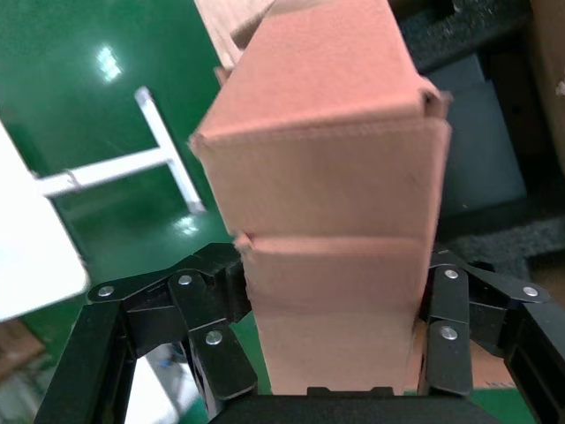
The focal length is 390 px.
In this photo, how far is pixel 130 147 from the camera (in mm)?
777

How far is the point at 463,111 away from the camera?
513 mm

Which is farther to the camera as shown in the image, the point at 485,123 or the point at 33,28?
the point at 33,28

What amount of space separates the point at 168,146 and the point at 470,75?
1.697ft

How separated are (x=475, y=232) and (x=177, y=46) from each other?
1.762 ft

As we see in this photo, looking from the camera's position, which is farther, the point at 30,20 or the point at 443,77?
the point at 30,20

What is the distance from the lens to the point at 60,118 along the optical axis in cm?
81.9

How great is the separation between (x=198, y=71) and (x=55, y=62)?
12.59 inches

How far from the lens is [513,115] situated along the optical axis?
1.646 ft

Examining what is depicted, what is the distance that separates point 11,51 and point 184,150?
1.332ft

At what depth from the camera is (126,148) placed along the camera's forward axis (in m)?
0.783

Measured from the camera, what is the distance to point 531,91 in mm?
482

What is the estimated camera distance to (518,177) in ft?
1.698

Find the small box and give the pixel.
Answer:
(330,222)

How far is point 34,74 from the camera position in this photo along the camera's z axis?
79.1 cm

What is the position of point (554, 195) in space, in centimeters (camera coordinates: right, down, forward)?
(35.6, -2.2, 47.6)

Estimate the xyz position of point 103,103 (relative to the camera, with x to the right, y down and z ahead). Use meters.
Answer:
(-0.338, -0.206, 0.753)
